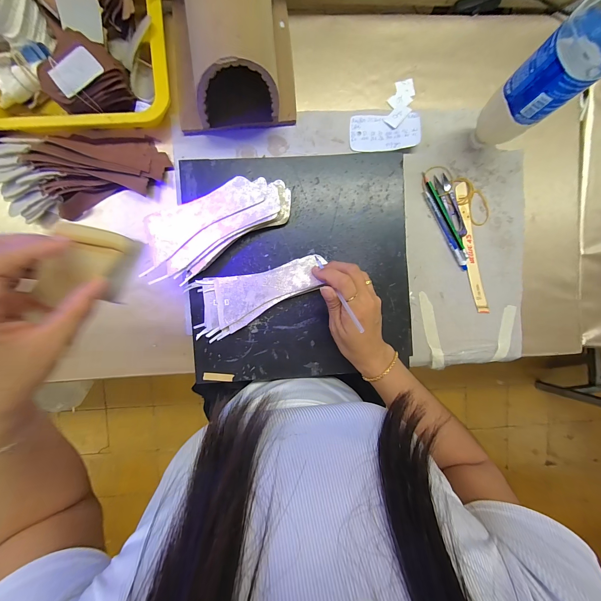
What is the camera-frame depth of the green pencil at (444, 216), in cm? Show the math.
Edge pixels: (425, 173), (465, 269)
Real size parallel to the image plane ~ 15.7 cm
Size in pixels = sqrt((465 - 425)**2 + (269 - 173)**2) = 104 px
Focal length ~ 270 px
Depth = focal length * real size / size in pixels = 270 * 15.7 / 104 = 40.8 cm
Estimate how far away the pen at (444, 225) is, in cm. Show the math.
Edge pixels: (424, 188), (466, 267)
Real size parallel to the image plane ~ 13.8 cm
Size in pixels = sqrt((466 - 424)**2 + (267 - 188)**2) = 89 px
Depth = focal length * real size / size in pixels = 270 * 13.8 / 89 = 41.9 cm
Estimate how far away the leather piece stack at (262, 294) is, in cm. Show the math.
Edge pixels: (191, 287), (323, 258)
Real size parallel to the image plane ~ 18.1 cm
Size in pixels = sqrt((323 - 191)**2 + (287 - 258)**2) = 135 px
Depth = focal length * real size / size in pixels = 270 * 18.1 / 135 = 36.2 cm
